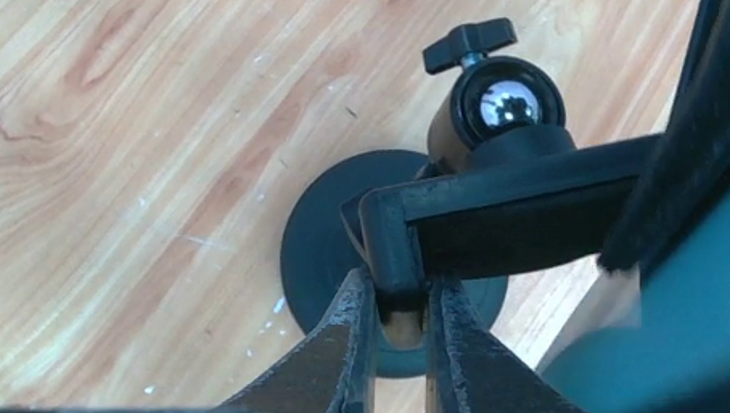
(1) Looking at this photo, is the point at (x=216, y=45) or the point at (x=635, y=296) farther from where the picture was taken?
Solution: the point at (x=216, y=45)
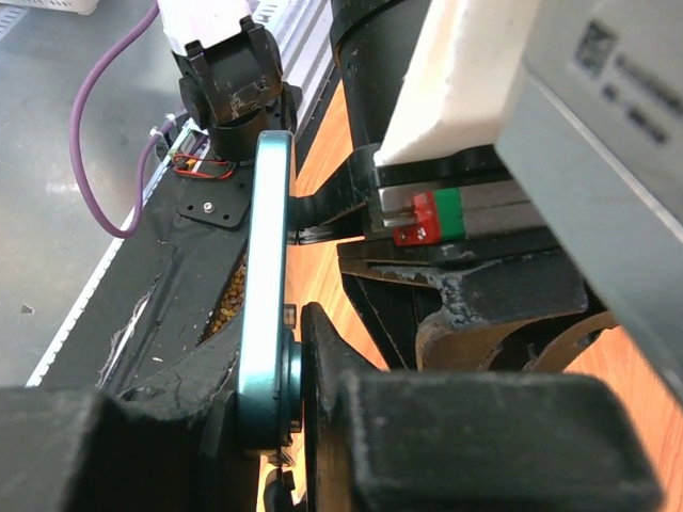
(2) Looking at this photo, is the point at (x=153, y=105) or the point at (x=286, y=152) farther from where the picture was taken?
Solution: the point at (x=153, y=105)
